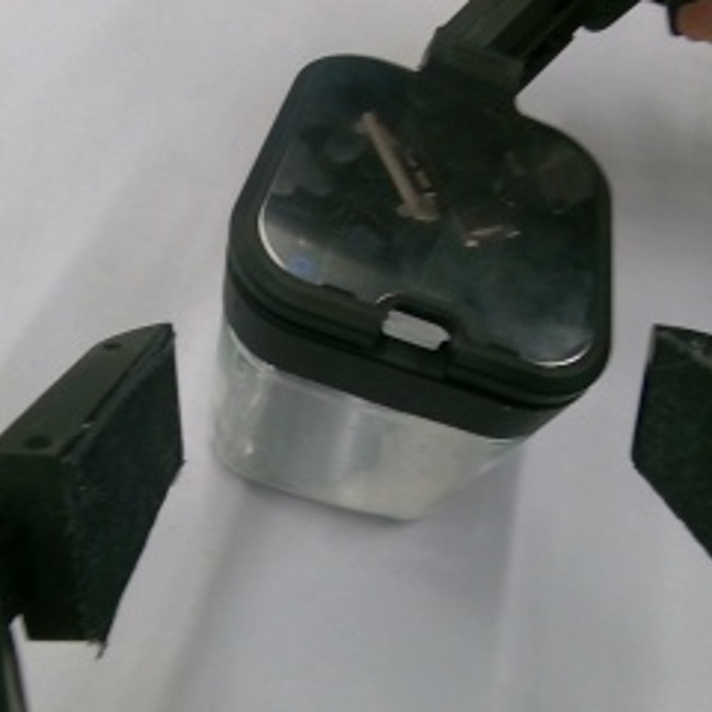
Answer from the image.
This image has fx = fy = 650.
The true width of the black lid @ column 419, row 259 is 3 inches.
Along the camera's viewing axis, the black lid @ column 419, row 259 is 5 inches out.
